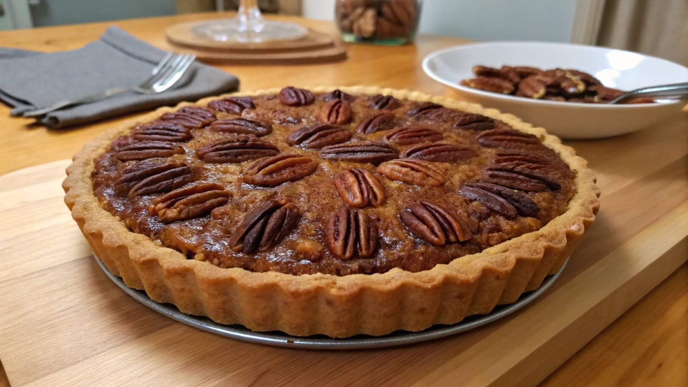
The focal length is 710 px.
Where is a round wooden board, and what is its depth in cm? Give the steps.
Pixel: (270, 54)
Opposite edges: (175, 51), (344, 53)
Size in pixels = sqrt((344 - 175)^2 + (53 - 51)^2) = 169 px
Actual size: about 15.2 cm
Depth = focal length * actual size / size in pixels = 710 * 15.2 / 169 = 63.9 cm
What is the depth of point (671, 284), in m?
0.358
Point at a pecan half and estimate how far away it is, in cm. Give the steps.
Pixel: (188, 202)
Opposite edges: (148, 212), (230, 192)
Size in pixels = sqrt((230 - 148)^2 + (212 - 192)^2) = 84 px
Actual size: about 3.9 cm
Depth = focal length * actual size / size in pixels = 710 * 3.9 / 84 = 33.0 cm
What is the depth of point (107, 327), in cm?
30.1
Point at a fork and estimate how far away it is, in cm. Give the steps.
Pixel: (147, 87)
Opposite edges: (23, 115), (192, 62)
Size in pixels = sqrt((192 - 23)^2 + (115 - 62)^2) = 177 px
Actual size: about 13.3 cm
Depth = focal length * actual size / size in pixels = 710 * 13.3 / 177 = 53.4 cm
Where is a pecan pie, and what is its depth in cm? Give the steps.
Pixel: (332, 210)
Opposite edges: (67, 202), (596, 210)
Size in pixels = sqrt((596 - 67)^2 + (210 - 202)^2) = 529 px
Actual size: about 24.7 cm
Depth = focal length * actual size / size in pixels = 710 * 24.7 / 529 = 33.2 cm
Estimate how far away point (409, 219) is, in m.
0.321
